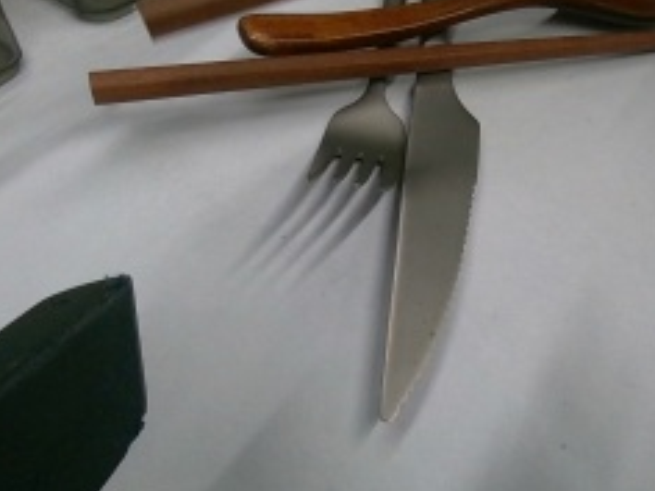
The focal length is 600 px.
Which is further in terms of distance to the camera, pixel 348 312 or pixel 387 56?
pixel 387 56

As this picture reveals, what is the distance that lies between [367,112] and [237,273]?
0.066 meters

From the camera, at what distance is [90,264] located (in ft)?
0.483

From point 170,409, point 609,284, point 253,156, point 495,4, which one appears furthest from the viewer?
point 495,4

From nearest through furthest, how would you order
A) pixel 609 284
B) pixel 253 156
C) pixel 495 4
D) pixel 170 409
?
pixel 170 409
pixel 609 284
pixel 253 156
pixel 495 4

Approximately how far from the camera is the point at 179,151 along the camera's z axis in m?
0.171

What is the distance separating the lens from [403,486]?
0.387 ft

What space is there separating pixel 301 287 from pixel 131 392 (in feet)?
0.219

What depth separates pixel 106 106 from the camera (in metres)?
0.180

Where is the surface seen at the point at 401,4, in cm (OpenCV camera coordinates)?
(2.4, -7.7, 19.2)

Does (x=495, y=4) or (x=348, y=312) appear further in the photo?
(x=495, y=4)

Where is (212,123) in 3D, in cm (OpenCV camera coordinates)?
(-3.3, -3.5, 17.8)

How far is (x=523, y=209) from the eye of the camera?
163mm

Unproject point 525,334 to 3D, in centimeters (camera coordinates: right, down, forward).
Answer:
(4.7, 2.1, 13.9)

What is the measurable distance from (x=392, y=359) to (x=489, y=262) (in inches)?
1.66

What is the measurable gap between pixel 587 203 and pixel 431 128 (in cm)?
4.9

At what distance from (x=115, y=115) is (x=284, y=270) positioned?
0.073 meters

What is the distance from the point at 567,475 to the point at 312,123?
0.116m

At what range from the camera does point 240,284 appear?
0.477ft

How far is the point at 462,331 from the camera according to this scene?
13.9 centimetres

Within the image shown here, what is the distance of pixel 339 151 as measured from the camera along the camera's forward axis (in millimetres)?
170

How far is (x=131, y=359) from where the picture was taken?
0.269 feet

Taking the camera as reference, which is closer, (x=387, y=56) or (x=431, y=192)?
(x=431, y=192)
